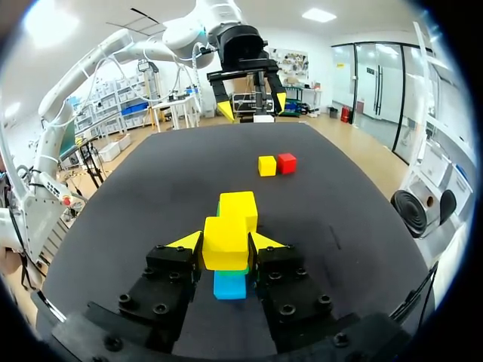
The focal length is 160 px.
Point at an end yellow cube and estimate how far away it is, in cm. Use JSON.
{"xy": [235, 204], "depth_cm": 13.2}
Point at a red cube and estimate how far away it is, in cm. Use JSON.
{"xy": [285, 161], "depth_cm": 30.5}
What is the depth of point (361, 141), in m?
2.32
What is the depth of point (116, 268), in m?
0.15
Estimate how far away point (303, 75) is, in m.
3.52
